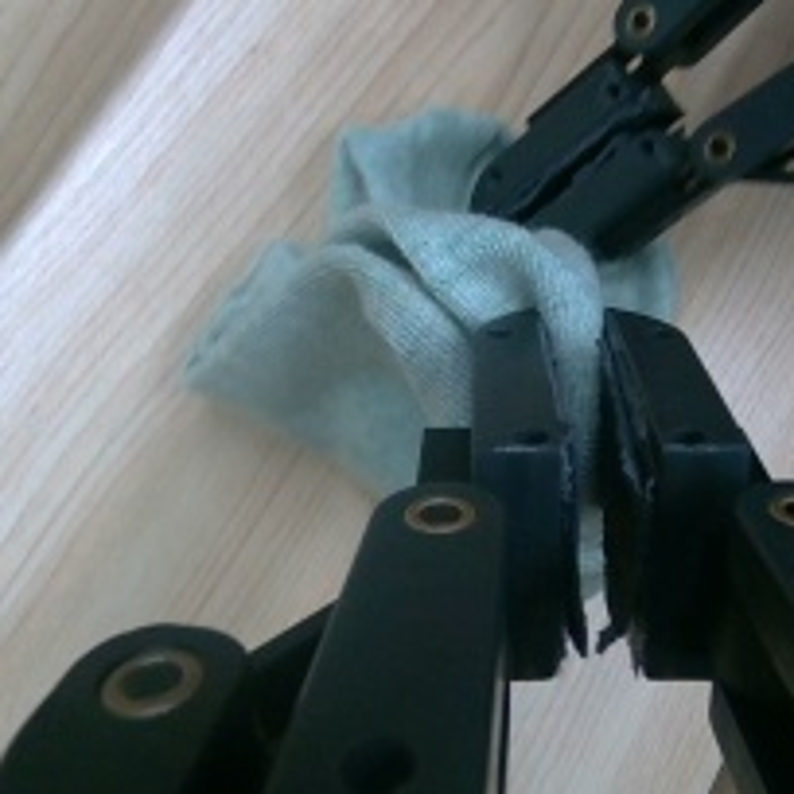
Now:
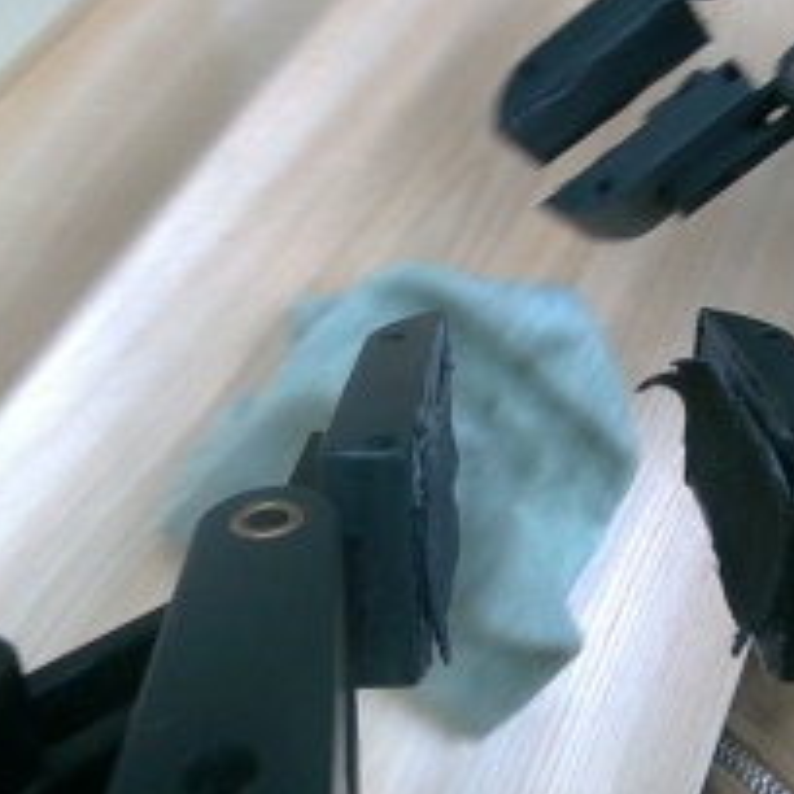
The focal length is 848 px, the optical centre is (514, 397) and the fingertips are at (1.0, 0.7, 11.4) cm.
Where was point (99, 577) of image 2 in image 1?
[122, 436]
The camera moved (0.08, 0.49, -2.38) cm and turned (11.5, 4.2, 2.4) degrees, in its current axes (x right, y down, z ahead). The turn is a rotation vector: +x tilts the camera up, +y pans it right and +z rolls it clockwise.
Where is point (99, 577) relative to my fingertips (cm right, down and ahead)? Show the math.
Same point in image 1: (122, 436)
Lens distortion: small
Corrected for the turn = (122, 436) rotated by (-11.5, -4.2, -2.4) degrees = (35, 635)
Parallax in x = 35 - 99 = -64 px
Pixels from centre = 35 - 514 = -479 px
Depth = (focal length * move right - pixels from centre * move ahead) / parallax = (848 * 0.08 - (-479) * (-2.38)) / (-64) = (67.84 - 1140.02) / (-64) = -1072.18 / (-64) = 16.8 cm
Right of the camera = (x - centre x) * depth / focal length = (99 - 514) * 16.8 / 848 = -8.2 cm
Down from the camera = (y - centre y) * depth / focal length = (577 - 397) * 16.8 / 848 = 3.6 cm
Offset = (right, down, depth) - fingertips = (-8.2, 3.6, 16.8) - (1.0, 0.7, 11.4) = (-9.2, 2.9, 5.4) cm
Is that point where the fingertips would close? no
